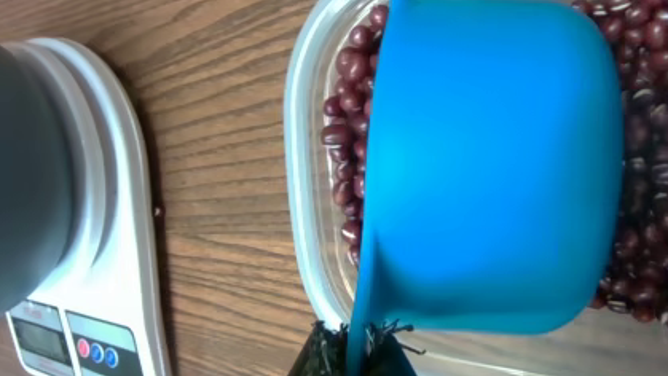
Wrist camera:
Q: What distance is point (243,120) from the camera at?
A: Around 9.9 inches.
Q: How far away does point (86,141) sit from the point where this was shot?
A: Around 10.3 inches.
Q: Find the depth of point (499,62).
A: Around 3.8 inches.
Q: Which is more close to camera, point (332,254) or point (128,166)?
A: Point (332,254).
Q: By how much does the camera's distance to point (115,39) exceed its distance to point (451,120)?
A: Around 8.0 inches.
Q: dist point (451,120) to point (115,39)?
A: Around 10.3 inches.
